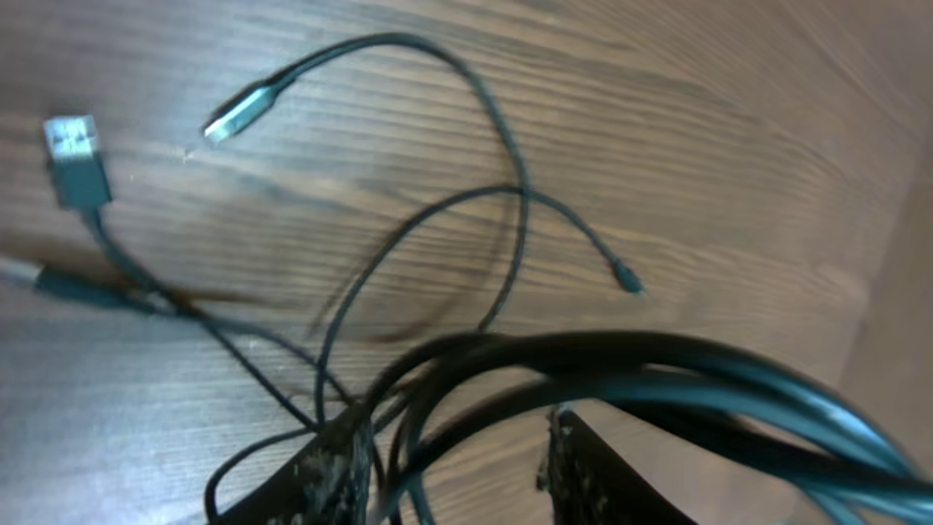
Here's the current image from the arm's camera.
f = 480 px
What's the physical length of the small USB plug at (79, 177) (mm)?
The actual length of the small USB plug at (79, 177) is close to 33 mm.

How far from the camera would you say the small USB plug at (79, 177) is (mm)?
Looking through the camera, the small USB plug at (79, 177) is about 168 mm away.

